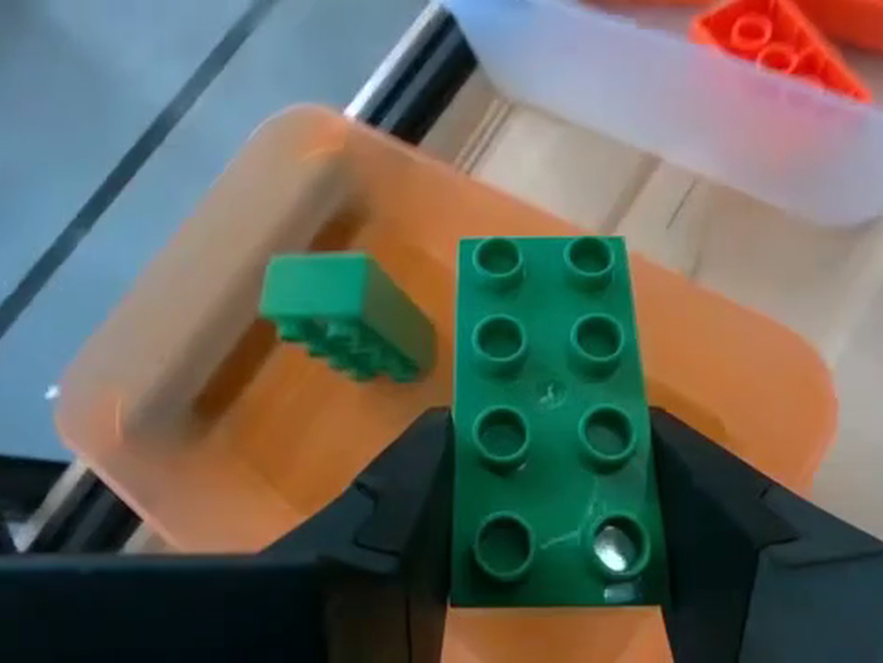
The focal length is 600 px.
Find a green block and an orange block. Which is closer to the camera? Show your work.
Green block: at (556, 509), depth ≈ 8.7 cm
Orange block: at (760, 28), depth ≈ 21.2 cm
Comparison: 8.7 < 21.2
Closer: green block
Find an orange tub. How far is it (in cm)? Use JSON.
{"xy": [217, 424], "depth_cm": 23.0}
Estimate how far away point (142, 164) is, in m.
1.50
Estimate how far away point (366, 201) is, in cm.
23.1
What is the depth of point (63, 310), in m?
1.40
